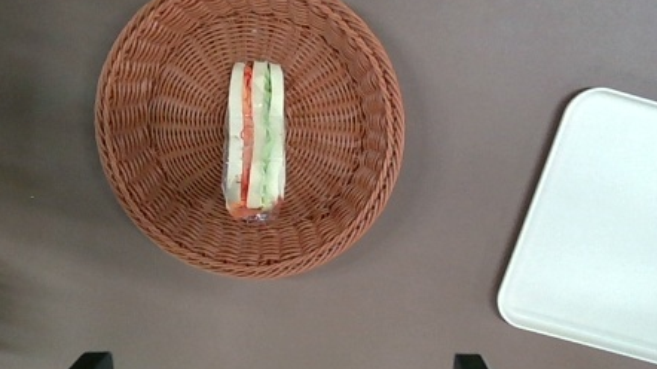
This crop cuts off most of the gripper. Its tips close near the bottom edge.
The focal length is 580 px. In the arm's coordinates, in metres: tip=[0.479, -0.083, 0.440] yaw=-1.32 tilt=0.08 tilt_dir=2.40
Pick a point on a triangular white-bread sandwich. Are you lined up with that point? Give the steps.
Triangular white-bread sandwich: at (256, 170)
Spot straight below the gripper: (343, 141)
Error right in the image ≈ -0.072 m
Error up in the image ≈ -0.011 m
Image right, in the arm's axes = (cos(yaw), sin(yaw)) = (cos(-1.32), sin(-1.32)) = (0.248, -0.969)
Image up, in the arm's axes = (-sin(yaw), cos(yaw)) = (0.969, 0.248)
Move = error right × image right + error up × image up = -0.072 × (0.248, -0.969) + (-0.011) × (0.969, 0.248) = (-0.029, 0.067) m
Target = tip + move = (0.479, -0.083) + (-0.029, 0.067) = (0.450, -0.016) m
Length of the move = √((-0.029)² + 0.067²) = 0.073 m
Lined up (within 0.02 m)? 0.073 ≥ 0.02, so no
